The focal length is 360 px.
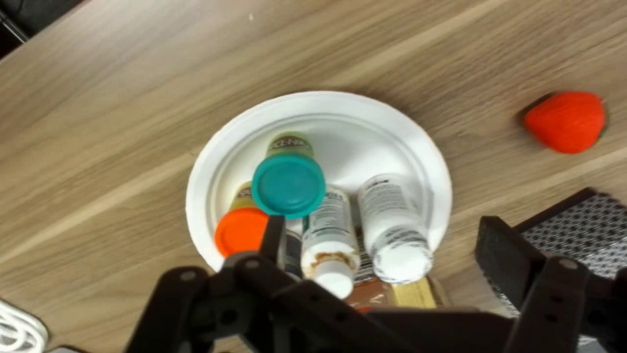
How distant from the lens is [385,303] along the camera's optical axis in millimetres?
251

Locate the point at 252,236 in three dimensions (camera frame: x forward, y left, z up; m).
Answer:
(0.267, 0.047, -0.043)

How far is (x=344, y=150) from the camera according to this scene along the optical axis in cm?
28.9

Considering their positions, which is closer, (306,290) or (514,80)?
(306,290)

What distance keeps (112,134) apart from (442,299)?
1.057 ft

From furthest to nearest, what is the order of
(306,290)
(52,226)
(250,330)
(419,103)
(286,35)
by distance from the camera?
(52,226), (419,103), (286,35), (250,330), (306,290)

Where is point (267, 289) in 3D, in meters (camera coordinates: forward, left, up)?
(0.100, 0.013, -0.031)

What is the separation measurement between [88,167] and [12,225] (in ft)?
0.34

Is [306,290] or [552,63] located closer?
[306,290]

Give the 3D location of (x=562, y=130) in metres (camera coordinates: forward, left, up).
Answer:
(0.243, -0.167, 0.032)

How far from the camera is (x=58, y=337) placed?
408 millimetres

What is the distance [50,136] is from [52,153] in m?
0.02

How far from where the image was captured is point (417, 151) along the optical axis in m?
0.27

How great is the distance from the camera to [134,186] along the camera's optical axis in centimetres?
30.5

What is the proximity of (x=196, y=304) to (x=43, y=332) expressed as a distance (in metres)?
0.42

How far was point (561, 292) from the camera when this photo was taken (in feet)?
0.31

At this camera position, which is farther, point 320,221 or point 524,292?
point 320,221

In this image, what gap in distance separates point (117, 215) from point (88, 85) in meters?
0.12

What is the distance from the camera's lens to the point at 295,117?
0.26m

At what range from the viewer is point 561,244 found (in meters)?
0.29

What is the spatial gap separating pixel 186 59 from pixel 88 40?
0.07 meters

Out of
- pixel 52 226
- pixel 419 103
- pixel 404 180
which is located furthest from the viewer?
pixel 52 226

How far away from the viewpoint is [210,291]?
10.9cm
